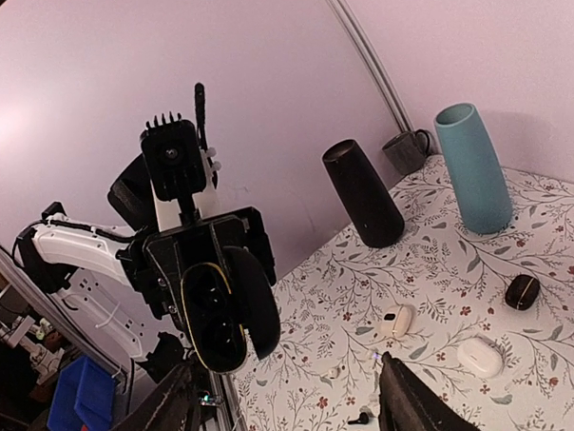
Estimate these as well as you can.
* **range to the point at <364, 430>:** 35.5 centimeters
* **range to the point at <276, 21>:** 65.1 centimeters
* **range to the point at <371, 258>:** 62.9 centimeters
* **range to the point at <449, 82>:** 57.5 centimeters
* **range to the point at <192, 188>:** 20.5 centimeters
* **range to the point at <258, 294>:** 13.9 centimeters
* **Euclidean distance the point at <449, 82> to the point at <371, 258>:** 40.2 centimeters
